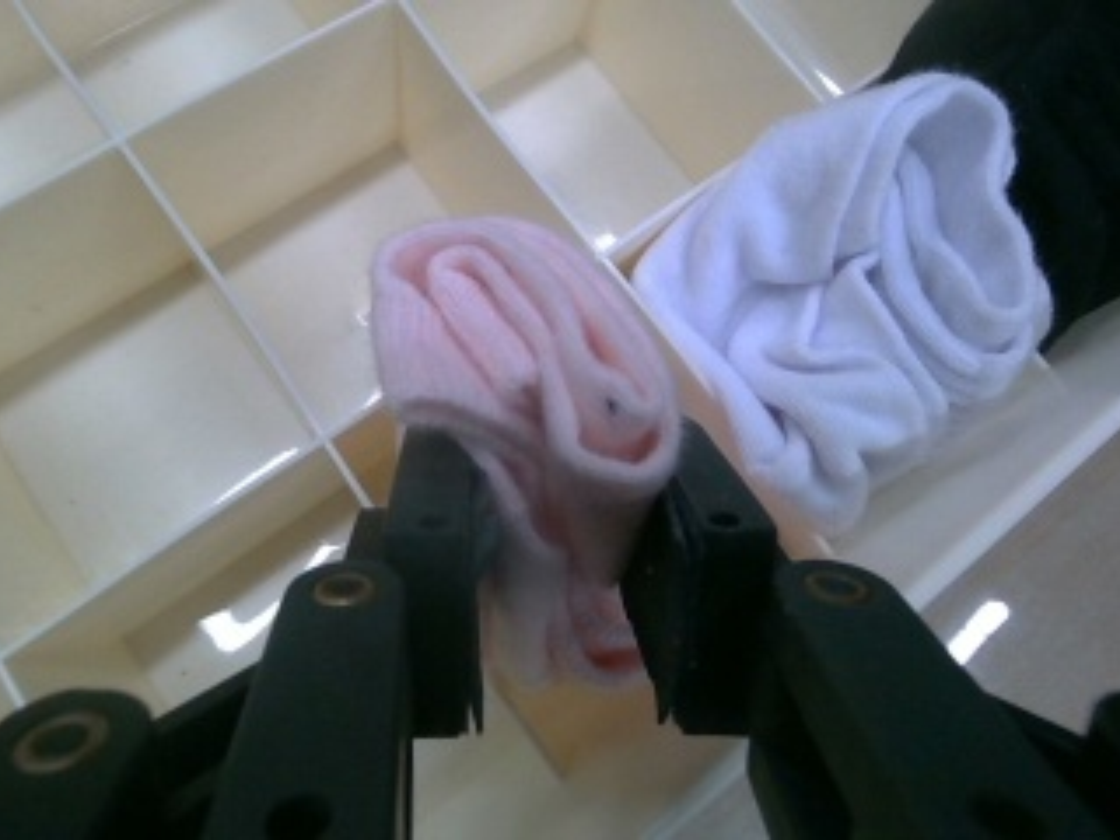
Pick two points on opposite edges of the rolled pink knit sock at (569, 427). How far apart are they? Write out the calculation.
Real size ≈ 2.5 cm
Edges: (482, 471), (673, 376)
Size in the image = √((673 - 482)² + (471 - 376)²) = 213 px
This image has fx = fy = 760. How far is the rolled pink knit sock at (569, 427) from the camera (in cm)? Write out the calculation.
Depth = focal length × real size / size in the image = 760 × 2.5 / 213 = 8.9 cm
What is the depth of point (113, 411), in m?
0.164
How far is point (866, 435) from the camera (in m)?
0.117
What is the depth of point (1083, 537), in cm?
18.4
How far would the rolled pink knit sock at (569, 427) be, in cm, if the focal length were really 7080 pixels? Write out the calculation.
Depth = focal length × real size / size in the image = 7080 × 2.5 / 213 = 83.1 cm
